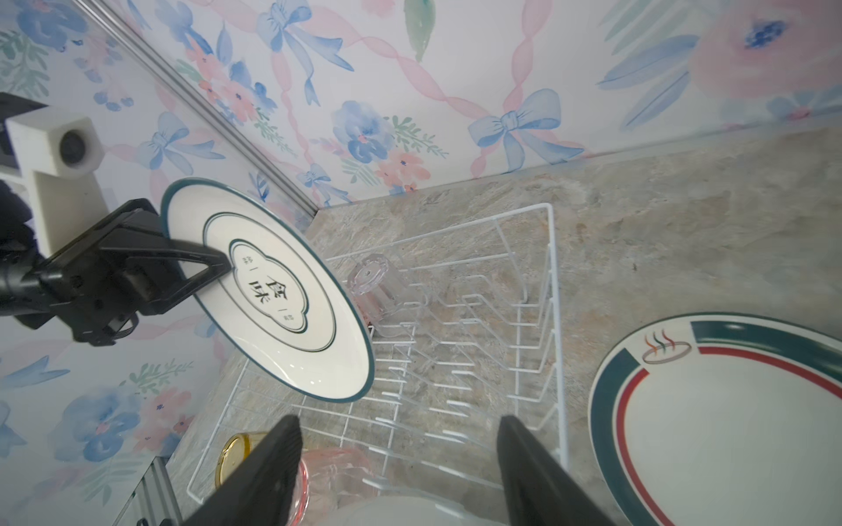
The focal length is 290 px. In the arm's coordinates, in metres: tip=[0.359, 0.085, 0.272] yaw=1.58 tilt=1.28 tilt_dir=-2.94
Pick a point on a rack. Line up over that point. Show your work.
Rack: at (469, 347)
Spot straight below the gripper: (560, 510)
Gap right in the image ≈ -0.055 m
Gap up in the image ≈ 0.161 m
Image right, in the arm's axes = (cos(yaw), sin(yaw)) = (cos(1.58), sin(1.58)) = (-0.009, 1.000)
Image up, in the arm's axes = (-sin(yaw), cos(yaw)) = (-1.000, -0.009)
Move = gap right × image right + gap up × image up = -0.055 × (-0.009, 1.000) + 0.161 × (-1.000, -0.009) = (-0.161, -0.056) m
Target = tip + move = (0.359, 0.085) + (-0.161, -0.056) = (0.198, 0.029) m
Length of the move = √((-0.161)² + (-0.056)²) = 0.170 m
Lined up before the move (within 0.02 m)? 0.170 ≥ 0.02, so no
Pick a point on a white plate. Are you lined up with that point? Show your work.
White plate: at (279, 305)
Spot straight below the gripper: (560, 510)
Gap right in the image ≈ -0.112 m
Gap up in the image ≈ 0.100 m
Image right, in the arm's axes = (cos(yaw), sin(yaw)) = (cos(1.58), sin(1.58)) = (-0.009, 1.000)
Image up, in the arm's axes = (-sin(yaw), cos(yaw)) = (-1.000, -0.009)
Move = gap right × image right + gap up × image up = -0.112 × (-0.009, 1.000) + 0.100 × (-1.000, -0.009) = (-0.099, -0.113) m
Target = tip + move = (0.359, 0.085) + (-0.099, -0.113) = (0.260, -0.028) m
Length of the move = √((-0.099)² + (-0.113)²) = 0.150 m
Lined up (within 0.02 m)? 0.150 ≥ 0.02, so no
